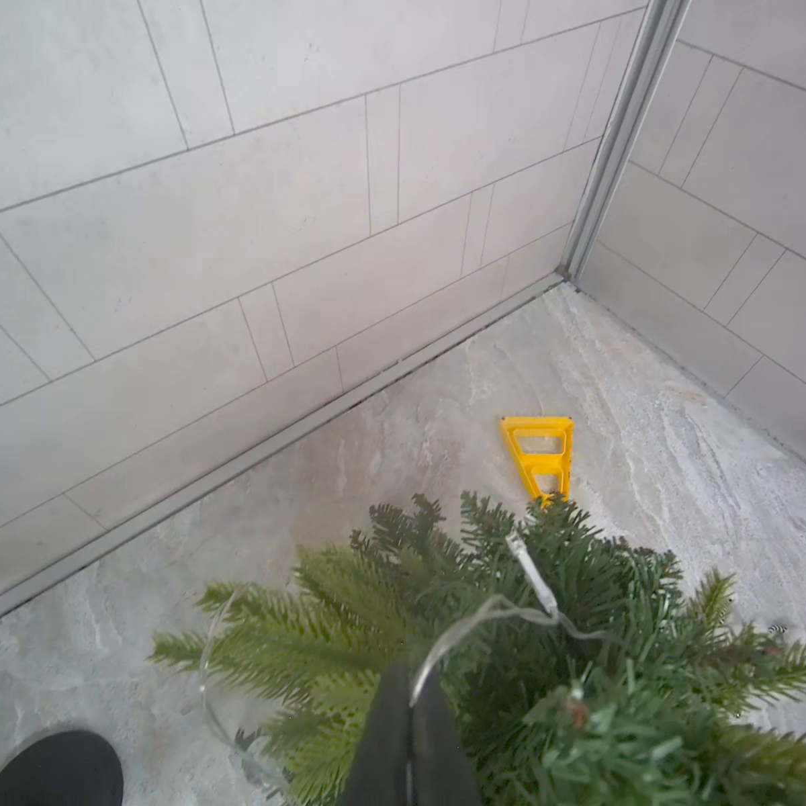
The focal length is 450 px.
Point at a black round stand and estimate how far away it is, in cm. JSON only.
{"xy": [67, 770], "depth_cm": 38.0}
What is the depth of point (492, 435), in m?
0.582
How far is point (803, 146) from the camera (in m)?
0.495
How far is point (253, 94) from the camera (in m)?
0.332
